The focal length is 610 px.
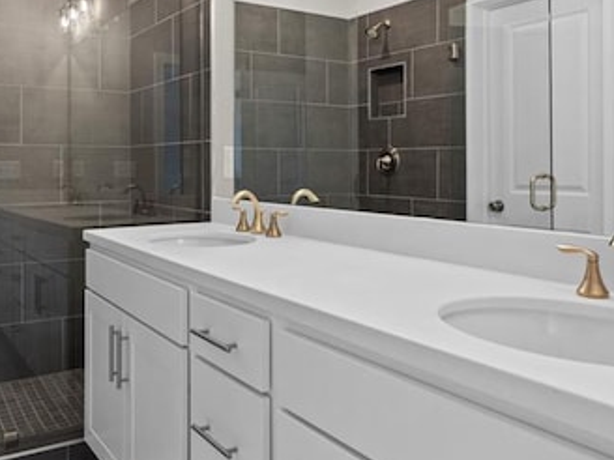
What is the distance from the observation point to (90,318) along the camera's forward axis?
211cm

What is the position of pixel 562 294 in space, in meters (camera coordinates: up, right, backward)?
(-0.11, 0.46, -1.18)

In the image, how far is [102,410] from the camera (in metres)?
2.04

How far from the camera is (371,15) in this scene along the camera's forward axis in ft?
5.74

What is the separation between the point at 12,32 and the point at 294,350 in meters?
1.85

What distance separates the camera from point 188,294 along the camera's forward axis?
145 centimetres

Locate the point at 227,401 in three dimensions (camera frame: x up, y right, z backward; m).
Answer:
(-0.35, -0.17, -1.29)

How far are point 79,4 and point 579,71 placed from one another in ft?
6.07

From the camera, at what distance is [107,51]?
2343 millimetres

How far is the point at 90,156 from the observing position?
2381 mm

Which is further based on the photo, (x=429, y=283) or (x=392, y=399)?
(x=429, y=283)

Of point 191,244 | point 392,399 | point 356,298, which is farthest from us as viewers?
point 191,244

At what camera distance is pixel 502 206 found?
56.7 inches

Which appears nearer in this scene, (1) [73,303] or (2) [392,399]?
(2) [392,399]

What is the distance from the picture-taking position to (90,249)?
211 cm

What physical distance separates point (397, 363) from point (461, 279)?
0.47m

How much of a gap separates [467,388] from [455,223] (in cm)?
78

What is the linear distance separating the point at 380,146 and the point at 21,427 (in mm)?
1694

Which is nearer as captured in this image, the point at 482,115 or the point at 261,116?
the point at 482,115

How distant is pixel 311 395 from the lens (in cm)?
106

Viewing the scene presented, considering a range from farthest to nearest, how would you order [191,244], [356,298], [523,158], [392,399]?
[191,244]
[523,158]
[356,298]
[392,399]

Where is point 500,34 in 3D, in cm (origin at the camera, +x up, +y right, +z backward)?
(45, 44, -141)

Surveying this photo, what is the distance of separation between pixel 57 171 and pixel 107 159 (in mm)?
200
